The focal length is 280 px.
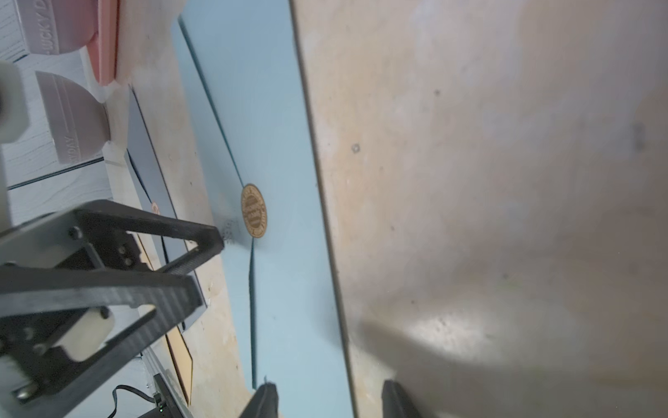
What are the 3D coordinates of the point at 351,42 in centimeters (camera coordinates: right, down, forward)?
(0.5, -4.4, 8.3)

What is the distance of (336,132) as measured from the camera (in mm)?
92

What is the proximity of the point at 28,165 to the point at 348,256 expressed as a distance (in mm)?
703

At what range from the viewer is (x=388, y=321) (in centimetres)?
8.7

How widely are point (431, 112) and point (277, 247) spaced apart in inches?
3.32

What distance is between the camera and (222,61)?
0.445ft

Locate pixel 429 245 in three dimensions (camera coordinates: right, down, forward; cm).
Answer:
(2.5, 1.0, 7.4)

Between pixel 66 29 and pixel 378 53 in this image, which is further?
pixel 66 29

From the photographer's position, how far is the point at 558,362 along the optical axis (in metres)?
0.057

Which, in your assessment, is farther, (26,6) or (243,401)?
(26,6)

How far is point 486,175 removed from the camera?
6.2 cm

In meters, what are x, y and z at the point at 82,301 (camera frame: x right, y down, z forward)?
(-0.090, 0.031, 0.097)

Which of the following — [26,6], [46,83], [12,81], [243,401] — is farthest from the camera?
[46,83]

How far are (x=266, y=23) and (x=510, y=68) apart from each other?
8.6 cm

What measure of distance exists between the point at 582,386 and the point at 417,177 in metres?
0.053

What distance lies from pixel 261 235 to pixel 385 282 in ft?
0.236

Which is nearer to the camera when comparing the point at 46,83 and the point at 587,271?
the point at 587,271

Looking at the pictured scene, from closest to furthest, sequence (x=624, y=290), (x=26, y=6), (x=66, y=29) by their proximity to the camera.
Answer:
(x=624, y=290), (x=26, y=6), (x=66, y=29)

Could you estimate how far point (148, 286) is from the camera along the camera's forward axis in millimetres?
106

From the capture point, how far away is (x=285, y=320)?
131 millimetres

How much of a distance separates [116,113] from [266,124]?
326mm

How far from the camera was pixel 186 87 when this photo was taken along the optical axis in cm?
17.2

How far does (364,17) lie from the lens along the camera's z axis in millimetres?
79
